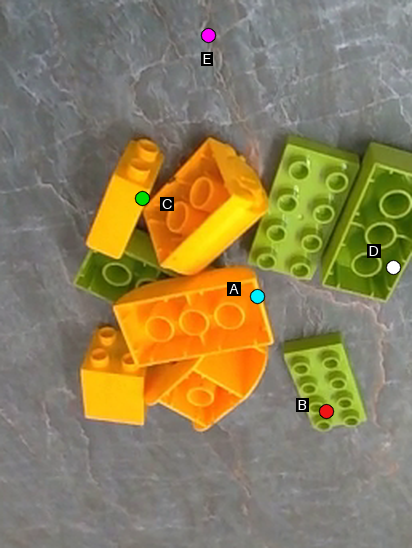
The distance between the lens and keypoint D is 26.7 centimetres.
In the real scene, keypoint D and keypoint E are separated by 12.2 centimetres, point to point.
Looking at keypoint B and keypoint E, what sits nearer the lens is keypoint E.
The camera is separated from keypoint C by 24.9 centimetres.
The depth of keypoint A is 25.6 centimetres.
